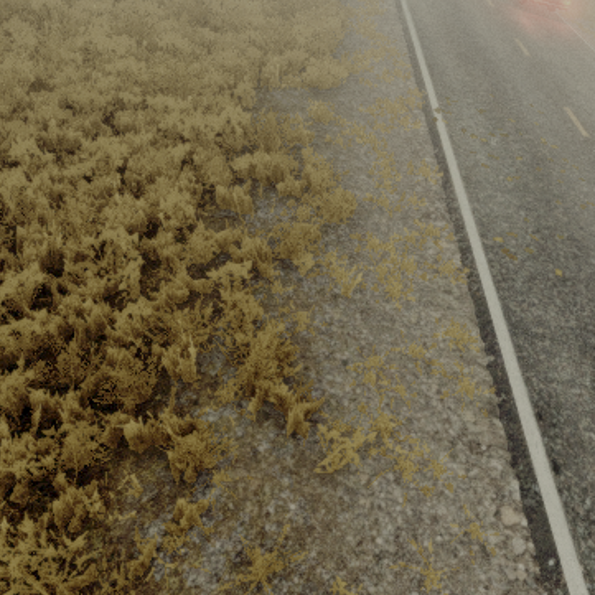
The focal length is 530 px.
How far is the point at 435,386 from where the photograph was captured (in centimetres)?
590

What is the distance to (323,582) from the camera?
174 inches

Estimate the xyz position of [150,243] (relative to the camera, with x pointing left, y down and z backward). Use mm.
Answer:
(1742, -691, -6691)

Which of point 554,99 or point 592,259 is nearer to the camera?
point 592,259

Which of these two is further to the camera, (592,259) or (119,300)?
(592,259)

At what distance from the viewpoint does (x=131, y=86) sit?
9.02 metres

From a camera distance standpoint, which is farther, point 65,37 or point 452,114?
point 452,114

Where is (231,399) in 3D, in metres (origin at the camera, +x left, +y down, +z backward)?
(0.60, 0.96, -5.31)

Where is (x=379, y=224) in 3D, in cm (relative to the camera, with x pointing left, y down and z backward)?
(-128, -111, -783)

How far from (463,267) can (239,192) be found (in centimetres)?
336

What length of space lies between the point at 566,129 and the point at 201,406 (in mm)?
10316

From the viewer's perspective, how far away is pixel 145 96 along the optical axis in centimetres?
929

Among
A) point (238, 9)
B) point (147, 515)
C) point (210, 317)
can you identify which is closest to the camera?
point (147, 515)

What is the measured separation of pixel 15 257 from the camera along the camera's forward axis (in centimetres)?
642

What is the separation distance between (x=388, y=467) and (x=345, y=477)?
444 millimetres

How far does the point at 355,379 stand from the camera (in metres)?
5.81

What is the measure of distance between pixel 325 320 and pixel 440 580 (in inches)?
114

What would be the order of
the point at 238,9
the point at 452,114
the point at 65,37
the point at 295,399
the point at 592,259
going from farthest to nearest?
the point at 238,9
the point at 452,114
the point at 65,37
the point at 592,259
the point at 295,399

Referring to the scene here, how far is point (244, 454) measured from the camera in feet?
16.6

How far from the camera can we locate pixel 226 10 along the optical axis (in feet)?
40.4

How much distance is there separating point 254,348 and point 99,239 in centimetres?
235

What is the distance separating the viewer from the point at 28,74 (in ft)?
28.1

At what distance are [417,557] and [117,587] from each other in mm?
2347
